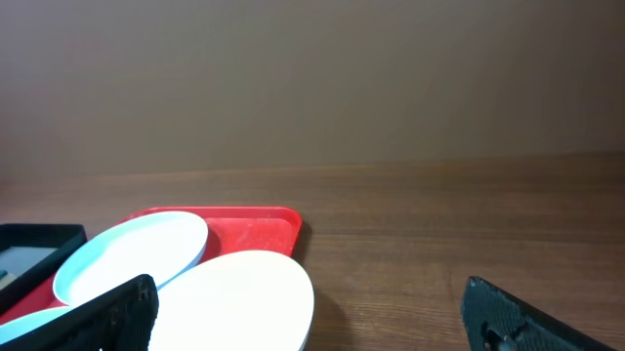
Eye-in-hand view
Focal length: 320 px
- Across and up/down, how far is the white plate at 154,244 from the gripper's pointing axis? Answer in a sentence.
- The gripper should go 21.8 cm to the left and 20.0 cm down.
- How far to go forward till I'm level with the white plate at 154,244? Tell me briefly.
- 28.6 cm more.
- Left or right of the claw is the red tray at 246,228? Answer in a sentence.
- For the red tray, it's left.
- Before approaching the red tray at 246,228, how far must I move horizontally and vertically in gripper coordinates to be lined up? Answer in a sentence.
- Aligning the claw with the red tray at 246,228 in the gripper frame takes 9.2 cm to the left and 18.8 cm down.
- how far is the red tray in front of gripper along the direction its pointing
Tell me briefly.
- About 30.8 cm.
